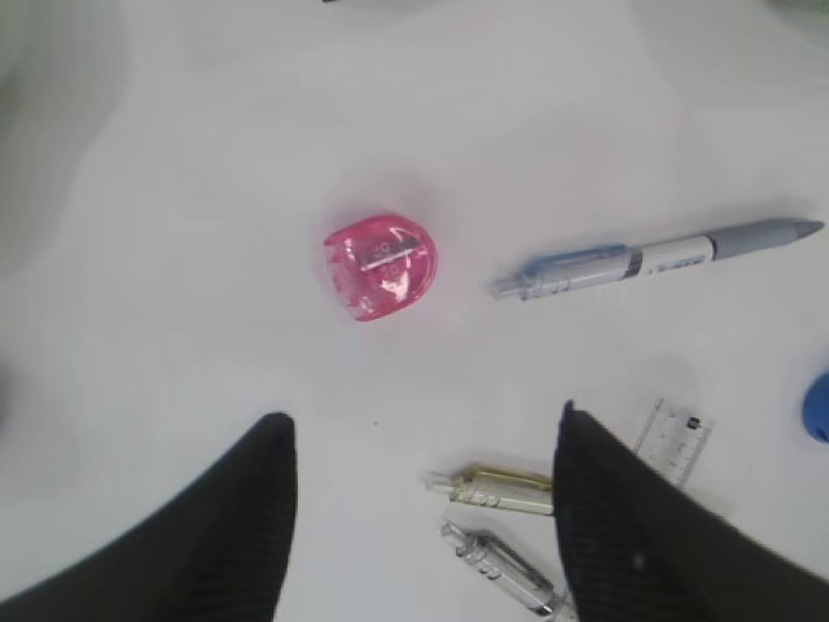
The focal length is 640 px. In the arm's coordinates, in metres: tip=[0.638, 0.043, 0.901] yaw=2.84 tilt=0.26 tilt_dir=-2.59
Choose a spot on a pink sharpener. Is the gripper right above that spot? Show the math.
Pink sharpener: pixel (381, 259)
Going straight down, the gripper lands at: (368, 317)
Gap right in the picture ≈ 0.005 m
Gap up in the picture ≈ 0.021 m
Picture right, in the arm's axes = (cos(yaw), sin(yaw)) = (cos(2.84), sin(2.84)) = (-0.955, 0.297)
Picture up, in the arm's axes = (-sin(yaw), cos(yaw)) = (-0.297, -0.955)
Move = gap right × picture right + gap up × picture up = 0.005 × (-0.955, 0.297) + 0.021 × (-0.297, -0.955) = (-0.011, -0.019) m
Target = tip + move = (0.638, 0.043) + (-0.011, -0.019) = (0.627, 0.024) m
Length of the move = √((-0.011)² + (-0.019)²) = 0.022 m
Lined up (within 0.02 m)? 0.022 ≥ 0.02, so no
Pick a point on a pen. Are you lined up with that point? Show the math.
Pen: pixel (602, 264)
Going straight down, the gripper lands at: (368, 317)
Gap right in the picture ≈ 0.096 m
Gap up in the picture ≈ 0.017 m
Picture right, in the arm's axes = (cos(yaw), sin(yaw)) = (cos(2.84), sin(2.84)) = (-0.955, 0.297)
Picture up, in the arm's axes = (-sin(yaw), cos(yaw)) = (-0.297, -0.955)
Move = gap right × picture right + gap up × picture up = 0.096 × (-0.955, 0.297) + 0.017 × (-0.297, -0.955) = (-0.097, 0.012) m
Target = tip + move = (0.638, 0.043) + (-0.097, 0.012) = (0.541, 0.055) m
Length of the move = √((-0.097)² + 0.012²) = 0.098 m
Lined up (within 0.02 m)? 0.098 ≥ 0.02, so no
